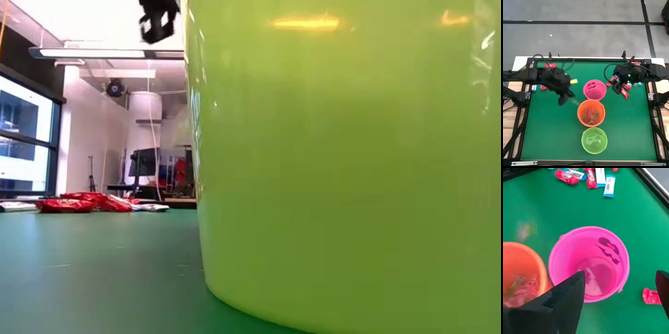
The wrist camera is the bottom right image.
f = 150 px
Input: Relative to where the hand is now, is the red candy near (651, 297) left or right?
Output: For the red candy near (651, 297), it's right.
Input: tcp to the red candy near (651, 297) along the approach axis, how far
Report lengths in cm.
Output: Something like 18.7 centimeters.
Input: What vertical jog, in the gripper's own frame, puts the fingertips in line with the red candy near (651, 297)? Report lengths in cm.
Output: A correction of 16.2 centimeters down.
